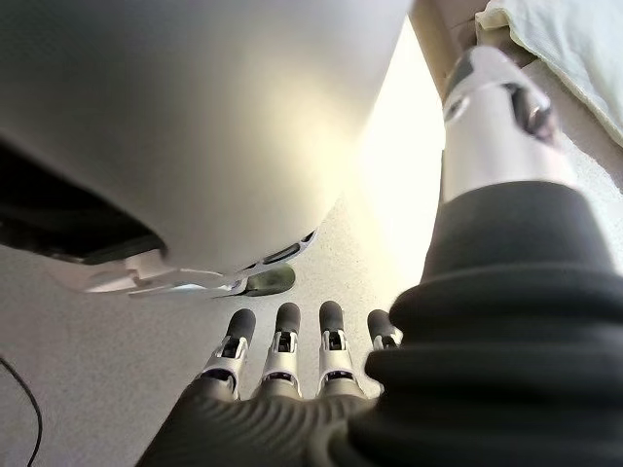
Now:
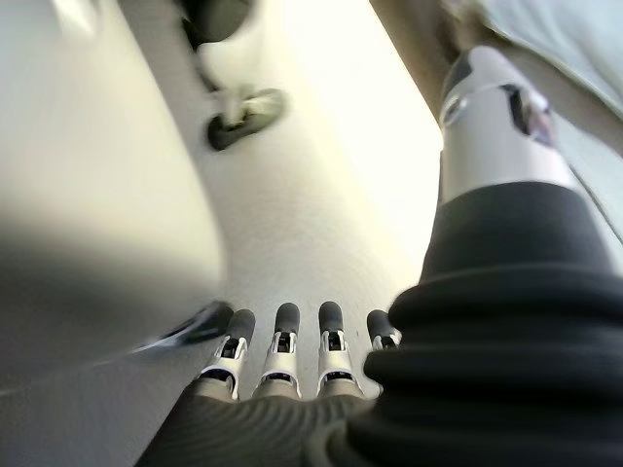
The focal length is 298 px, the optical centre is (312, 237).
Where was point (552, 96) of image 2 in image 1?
[552, 104]
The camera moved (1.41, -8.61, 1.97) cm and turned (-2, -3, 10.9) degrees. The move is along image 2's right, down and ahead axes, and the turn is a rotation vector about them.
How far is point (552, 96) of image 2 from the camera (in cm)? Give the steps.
In image 1: (552, 104)
Lens distortion: small
Corrected for the turn = (552, 104) rotated by (2, 3, -10.9) degrees = (551, 38)
Disparity in y = 38 - 96 = -58 px
Pixels from centre = 38 - 237 = -199 px
Depth = (focal length · move down - pixels from centre · move ahead) / disparity = (298 · (-8.61) - (-199) · 1.97) / (-58) = (-2565.78 - (-392.03)) / (-58) = -2173.75 / (-58) = 37.5 cm
